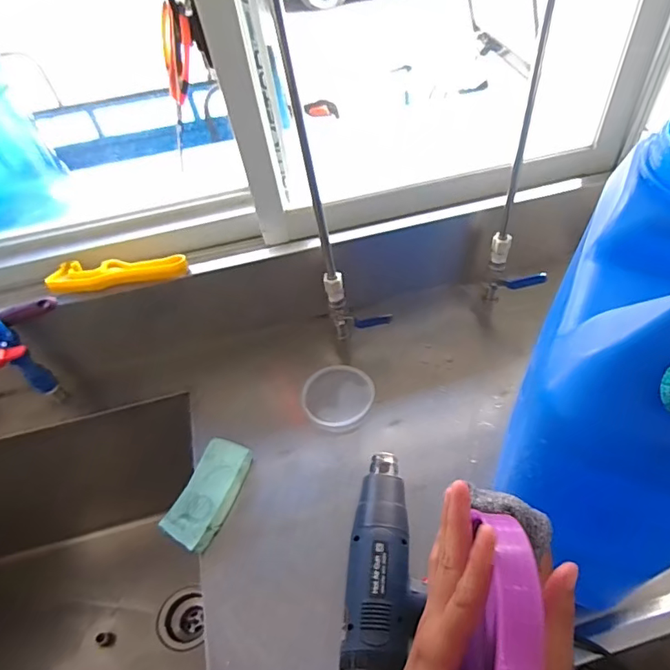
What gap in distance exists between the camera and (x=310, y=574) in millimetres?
595

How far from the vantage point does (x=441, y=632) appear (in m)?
0.262

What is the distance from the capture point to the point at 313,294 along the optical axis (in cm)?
80.7

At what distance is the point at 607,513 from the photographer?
0.359 m

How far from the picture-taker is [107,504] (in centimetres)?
128.2

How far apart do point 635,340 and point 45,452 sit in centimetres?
120.3

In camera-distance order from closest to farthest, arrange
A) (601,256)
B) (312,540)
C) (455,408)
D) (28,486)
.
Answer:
(601,256) < (312,540) < (455,408) < (28,486)

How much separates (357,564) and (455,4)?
2.507 metres

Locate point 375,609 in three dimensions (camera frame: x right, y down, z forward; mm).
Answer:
(43, 293, 500)

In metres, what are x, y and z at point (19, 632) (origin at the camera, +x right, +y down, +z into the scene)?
(-0.628, 0.595, 0.991)

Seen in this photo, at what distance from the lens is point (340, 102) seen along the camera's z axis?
241.8 cm

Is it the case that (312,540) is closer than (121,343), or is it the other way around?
(312,540)

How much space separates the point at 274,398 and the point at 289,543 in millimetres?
265

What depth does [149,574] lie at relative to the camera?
1.135 meters

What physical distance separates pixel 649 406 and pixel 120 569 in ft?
3.859

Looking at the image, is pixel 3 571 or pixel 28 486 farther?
pixel 28 486

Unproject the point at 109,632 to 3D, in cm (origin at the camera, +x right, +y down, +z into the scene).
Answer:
(-41.3, 54.9, 89.8)

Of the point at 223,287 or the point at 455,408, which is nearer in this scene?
the point at 455,408

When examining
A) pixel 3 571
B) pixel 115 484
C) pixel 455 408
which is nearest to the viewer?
pixel 455 408

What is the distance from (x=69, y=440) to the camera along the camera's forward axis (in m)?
1.170

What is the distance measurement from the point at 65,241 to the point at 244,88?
0.345m

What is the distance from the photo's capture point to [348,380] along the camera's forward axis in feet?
2.526

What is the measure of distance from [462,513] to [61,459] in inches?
45.03
